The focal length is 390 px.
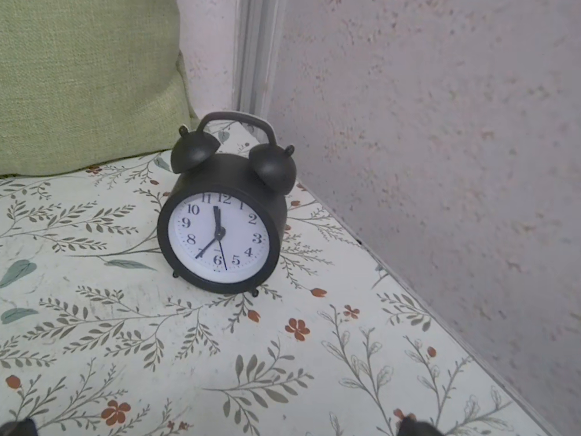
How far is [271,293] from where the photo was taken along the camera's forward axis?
29.4cm

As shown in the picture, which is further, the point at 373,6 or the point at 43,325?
the point at 373,6

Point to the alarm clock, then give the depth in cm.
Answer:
(221,234), 26.3 cm

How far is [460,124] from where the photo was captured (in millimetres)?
338

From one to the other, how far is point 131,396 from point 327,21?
394 millimetres

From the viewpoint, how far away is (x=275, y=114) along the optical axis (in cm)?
54.5

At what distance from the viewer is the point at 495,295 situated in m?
0.336

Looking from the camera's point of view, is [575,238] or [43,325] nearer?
[43,325]

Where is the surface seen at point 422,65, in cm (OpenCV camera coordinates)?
(10.5, -11.9, 35.6)

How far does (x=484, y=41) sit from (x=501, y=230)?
12.8 cm

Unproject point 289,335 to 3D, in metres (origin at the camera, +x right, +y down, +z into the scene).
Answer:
(-0.004, 0.075, 0.269)

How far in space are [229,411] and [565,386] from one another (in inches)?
9.25

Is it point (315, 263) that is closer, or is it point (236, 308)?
point (236, 308)

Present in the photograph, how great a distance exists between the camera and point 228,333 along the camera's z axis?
259 mm

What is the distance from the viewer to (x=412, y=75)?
36.5 cm

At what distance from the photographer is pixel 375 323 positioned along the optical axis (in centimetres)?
29.4

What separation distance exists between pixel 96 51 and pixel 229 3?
0.236 m

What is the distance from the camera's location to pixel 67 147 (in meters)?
0.342
